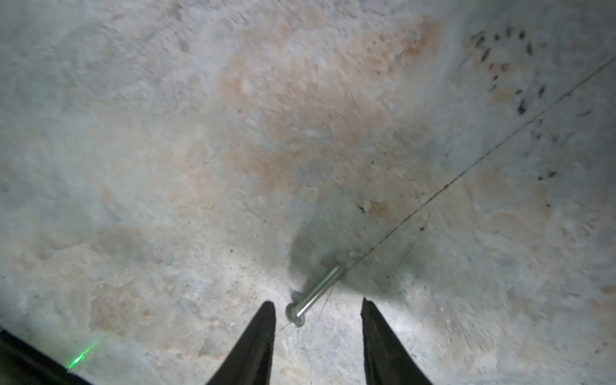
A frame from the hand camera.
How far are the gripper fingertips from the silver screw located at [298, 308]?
Approx. 2.5 cm

